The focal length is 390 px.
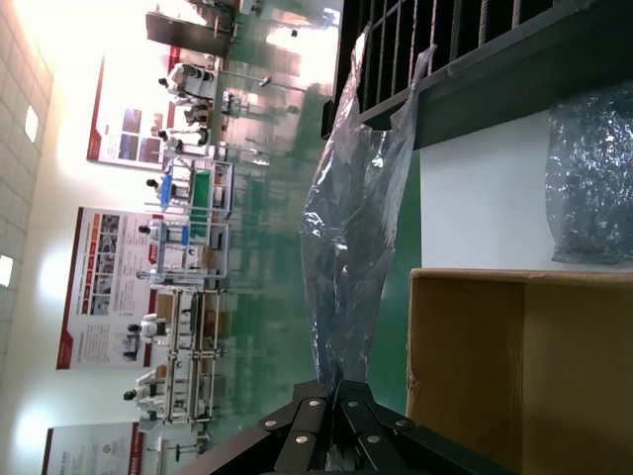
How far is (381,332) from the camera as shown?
195.8cm

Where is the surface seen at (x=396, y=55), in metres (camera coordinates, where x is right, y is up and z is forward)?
(0.106, 0.232, 0.499)

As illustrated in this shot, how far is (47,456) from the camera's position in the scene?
5.423 meters

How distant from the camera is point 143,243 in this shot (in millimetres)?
6067

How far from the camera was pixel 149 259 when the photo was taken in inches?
239.71

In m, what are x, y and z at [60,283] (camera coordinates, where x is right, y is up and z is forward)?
(-3.691, -0.699, 5.608)

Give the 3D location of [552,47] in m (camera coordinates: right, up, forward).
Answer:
(0.197, 0.156, 0.317)

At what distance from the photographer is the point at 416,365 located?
1.189 feet

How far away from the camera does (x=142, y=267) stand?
606.0 cm

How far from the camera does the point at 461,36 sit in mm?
401

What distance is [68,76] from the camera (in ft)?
19.432

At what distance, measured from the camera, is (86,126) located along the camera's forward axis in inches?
233.86
